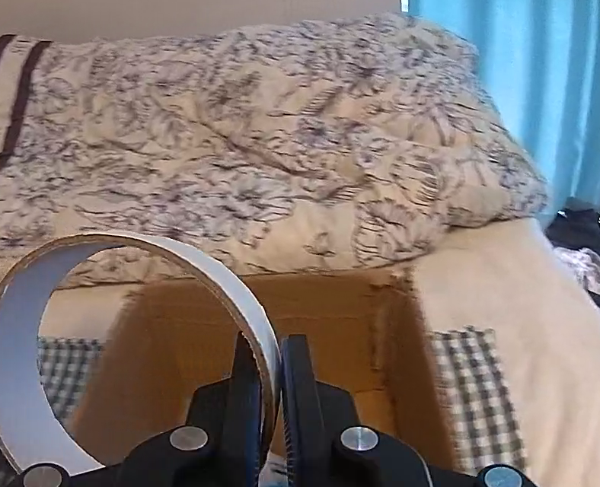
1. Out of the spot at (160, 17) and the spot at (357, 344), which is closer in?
The spot at (357, 344).
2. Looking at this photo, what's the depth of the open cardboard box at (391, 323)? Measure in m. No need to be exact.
About 0.37 m.
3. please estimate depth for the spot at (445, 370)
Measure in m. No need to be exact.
About 0.45 m.
